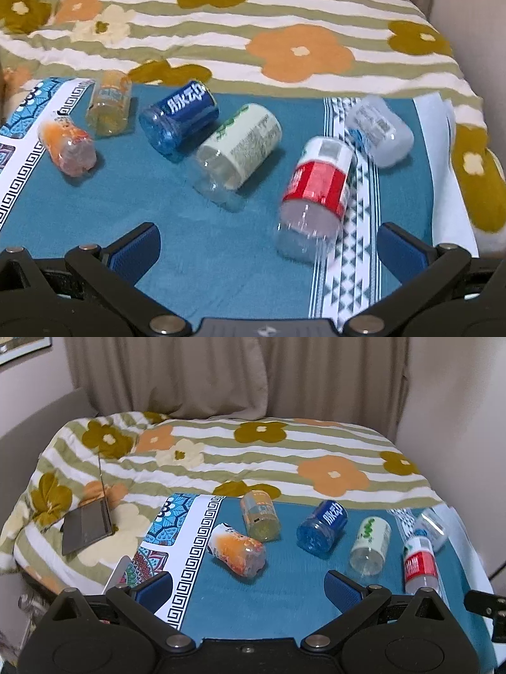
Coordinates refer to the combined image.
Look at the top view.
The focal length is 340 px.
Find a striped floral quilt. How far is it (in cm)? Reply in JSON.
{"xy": [238, 21], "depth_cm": 99.0}
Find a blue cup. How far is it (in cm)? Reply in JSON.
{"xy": [179, 121], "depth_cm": 39.0}
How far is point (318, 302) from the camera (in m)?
0.30
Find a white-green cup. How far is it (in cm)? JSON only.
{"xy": [238, 153], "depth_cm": 35.0}
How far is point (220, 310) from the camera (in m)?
0.29
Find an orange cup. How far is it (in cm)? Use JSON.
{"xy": [68, 148], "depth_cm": 35.9}
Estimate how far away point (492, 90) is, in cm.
87.0
